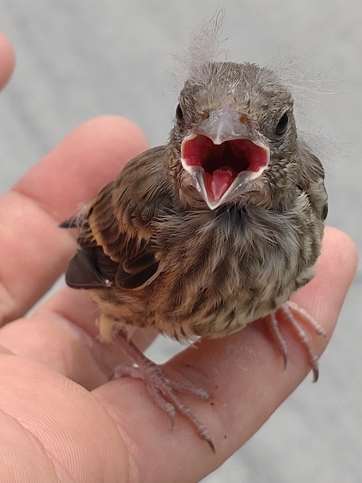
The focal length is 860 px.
Looking at this photo, what's the depth of the fledgling bird near (x=207, y=225)? No need to be exact.
15 cm
Could you tell me whether the fledgling bird near (x=207, y=225) would fit into a gap 6 cm wide? Yes or no?
yes
